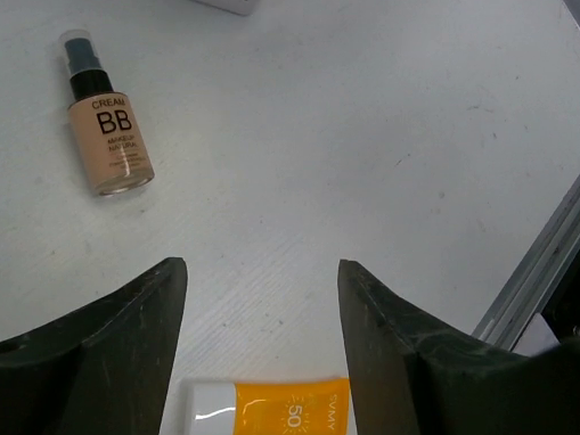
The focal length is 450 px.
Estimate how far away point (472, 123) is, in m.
0.427
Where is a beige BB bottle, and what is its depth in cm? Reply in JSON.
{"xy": [104, 123], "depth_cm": 25.0}
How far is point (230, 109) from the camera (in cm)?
32.3
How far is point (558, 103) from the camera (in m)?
0.492
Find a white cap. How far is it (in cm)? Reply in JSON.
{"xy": [212, 400], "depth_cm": 26.9}
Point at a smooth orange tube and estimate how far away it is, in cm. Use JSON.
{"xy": [309, 411], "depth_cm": 29.4}
